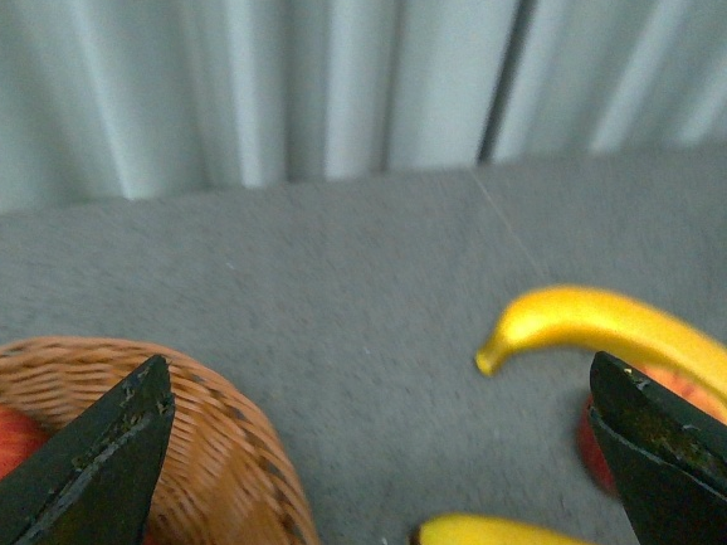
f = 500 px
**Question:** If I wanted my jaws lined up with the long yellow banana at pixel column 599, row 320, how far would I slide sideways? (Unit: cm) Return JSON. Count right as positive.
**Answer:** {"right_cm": 17.5}

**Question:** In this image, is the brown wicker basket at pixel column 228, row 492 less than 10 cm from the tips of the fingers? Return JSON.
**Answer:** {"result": false}

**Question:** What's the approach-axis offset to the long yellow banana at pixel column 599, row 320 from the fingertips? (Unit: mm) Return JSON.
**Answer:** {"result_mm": 188}

